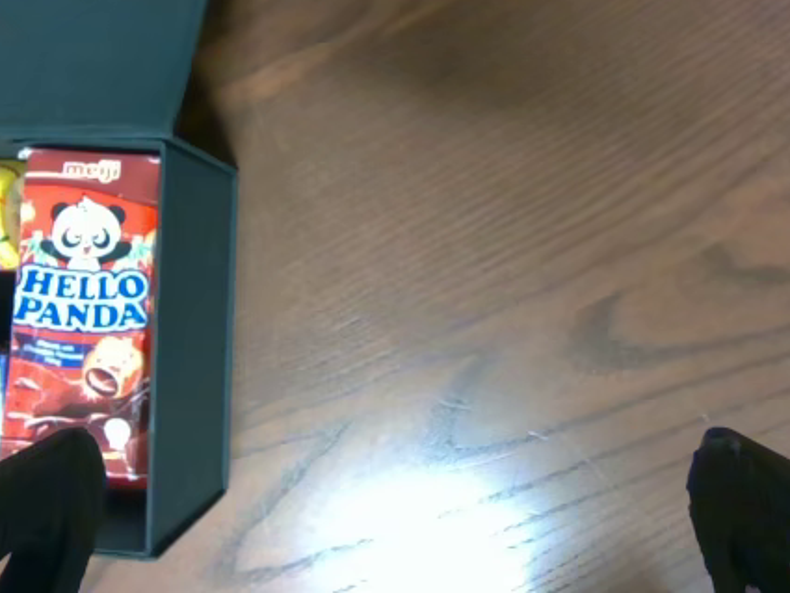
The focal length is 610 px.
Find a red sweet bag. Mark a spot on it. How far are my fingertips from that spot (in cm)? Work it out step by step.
Where the fingertips would meet: pixel (392, 477), depth ≈ 9.5 cm
Red sweet bag: pixel (79, 368), depth ≈ 26.1 cm
Forward = object depth − fingertip depth = 26.1 − 9.5 = 16.6 cm
Right of the fingertips ≈ -13.7 cm
Down from the fingertips ≈ 1.4 cm
Total distance = √(forward² + right² + down²) = √(16.6² + (-13.7)² + 1.4²) = 21.6 cm
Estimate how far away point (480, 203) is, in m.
0.327
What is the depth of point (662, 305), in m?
0.315
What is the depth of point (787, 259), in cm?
30.9
